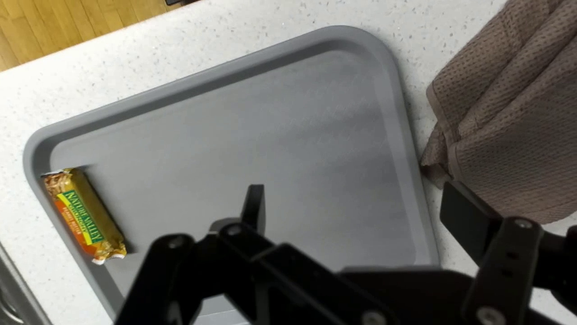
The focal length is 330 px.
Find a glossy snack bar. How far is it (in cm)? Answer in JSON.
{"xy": [86, 215], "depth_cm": 36.5}
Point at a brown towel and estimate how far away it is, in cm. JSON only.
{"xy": [514, 135], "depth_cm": 27.6}
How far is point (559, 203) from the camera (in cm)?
30.7
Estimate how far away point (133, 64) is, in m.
0.332
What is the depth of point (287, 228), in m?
0.371
